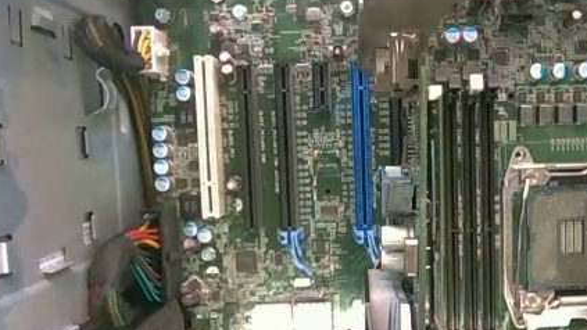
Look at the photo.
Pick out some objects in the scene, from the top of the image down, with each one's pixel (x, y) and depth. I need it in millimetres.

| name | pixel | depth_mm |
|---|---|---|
| colored wire bundle | [143, 42] | 270 |
| colored wire bundle | [104, 43] | 234 |
| colored wire bundle | [146, 241] | 270 |
| colored wire bundle | [107, 298] | 237 |

